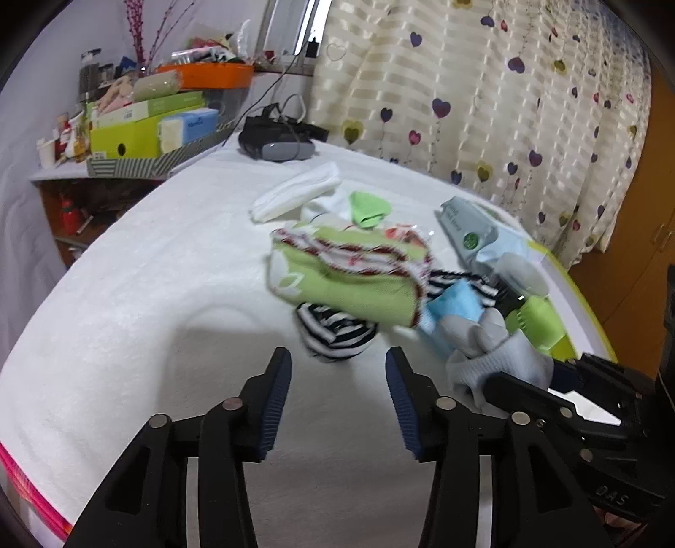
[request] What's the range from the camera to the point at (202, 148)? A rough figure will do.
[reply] 43 cm
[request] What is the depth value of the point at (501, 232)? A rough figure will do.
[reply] 27 cm
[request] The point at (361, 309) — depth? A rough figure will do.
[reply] 17 cm
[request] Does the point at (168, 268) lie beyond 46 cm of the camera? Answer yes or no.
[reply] No
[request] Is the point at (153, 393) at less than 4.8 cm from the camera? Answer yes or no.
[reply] No
